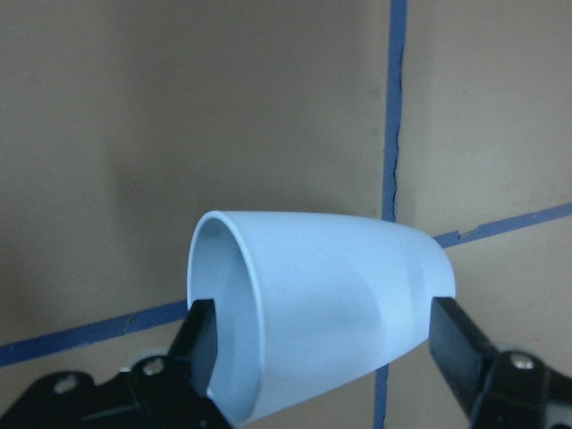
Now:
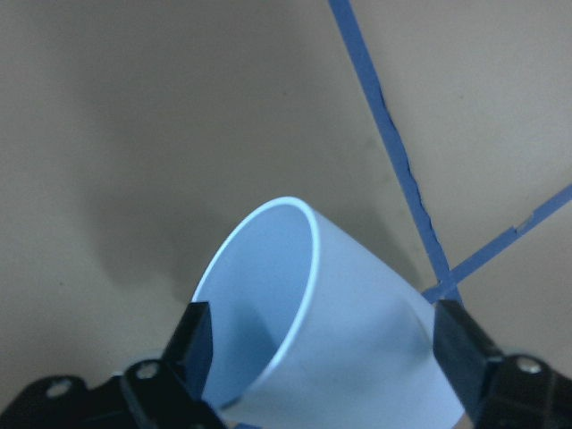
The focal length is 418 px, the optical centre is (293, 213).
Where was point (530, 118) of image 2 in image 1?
[508, 141]
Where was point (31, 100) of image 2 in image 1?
out of view
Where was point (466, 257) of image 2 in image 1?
hidden
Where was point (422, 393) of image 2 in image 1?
[353, 309]
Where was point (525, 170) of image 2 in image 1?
[487, 186]
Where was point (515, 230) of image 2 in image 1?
[459, 235]
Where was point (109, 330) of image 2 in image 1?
[59, 153]
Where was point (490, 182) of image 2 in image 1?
[456, 182]
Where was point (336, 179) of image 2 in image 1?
[333, 111]
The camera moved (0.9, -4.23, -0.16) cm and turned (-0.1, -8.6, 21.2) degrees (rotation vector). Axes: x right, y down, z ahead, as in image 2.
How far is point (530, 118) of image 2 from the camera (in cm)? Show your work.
In image 1: (508, 141)
Lens distortion: small
With the camera's turn undone = (508, 141) rotated by (0.1, 8.6, -21.2) degrees = (547, 42)
Disparity in y = 42 - 118 = -76 px
Pixels from centre = 42 - 213 = -171 px
Depth = (focal length × move down - pixels from centre × move ahead) / disparity = (418 × (-4.23) - (-171) × (-0.16)) / (-76) = (-1768.14 - 27.36) / (-76) = -1795.5 / (-76) = 23.6 cm
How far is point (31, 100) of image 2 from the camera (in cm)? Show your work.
In image 1: out of view, so can't triangulate
Estimated depth ≈ 15.1 cm
